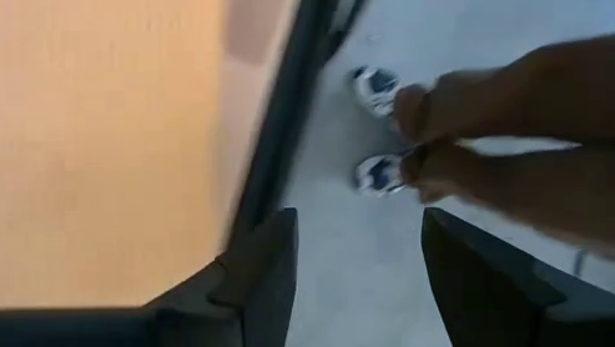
Q: Give the depth of the surface at column 172, row 170 relative to the camera.
A: 0.158 m
Q: Along the viewing direction, how far away is the surface at column 106, row 288?
A: 0.151 m
Q: Tell me how far into the scene the surface at column 321, row 44 sits, measured from the camera.
A: 0.186 m
Q: Compute the norm of the vector from the surface at column 167, row 141 to the surface at column 218, row 260.
A: 0.093 m
Q: Can you tell me which is farther away, the surface at column 167, row 141 or the surface at column 218, row 260?
A: the surface at column 167, row 141
Q: Distance of the surface at column 533, row 301 from the lens?
A: 0.060 m
Q: Guess how far the surface at column 1, row 174 is from the lens.
A: 0.132 m
